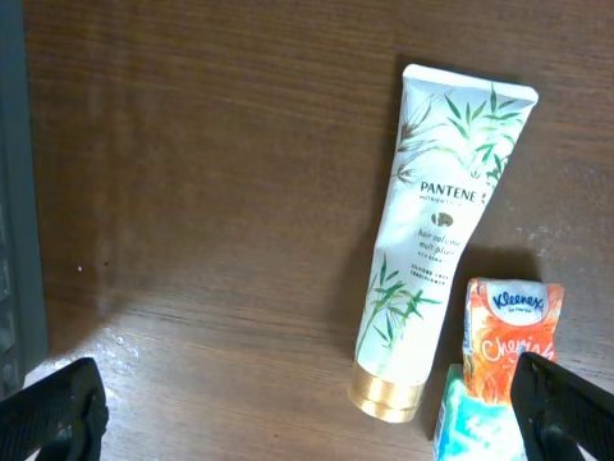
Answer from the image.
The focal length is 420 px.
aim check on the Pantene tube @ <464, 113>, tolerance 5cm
no

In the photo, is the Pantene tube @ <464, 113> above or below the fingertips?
above

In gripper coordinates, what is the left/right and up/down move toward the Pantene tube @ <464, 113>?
0.088m to the right / 0.029m up

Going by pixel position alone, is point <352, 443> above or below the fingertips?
below

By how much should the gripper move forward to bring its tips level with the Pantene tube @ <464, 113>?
approx. 0.169m

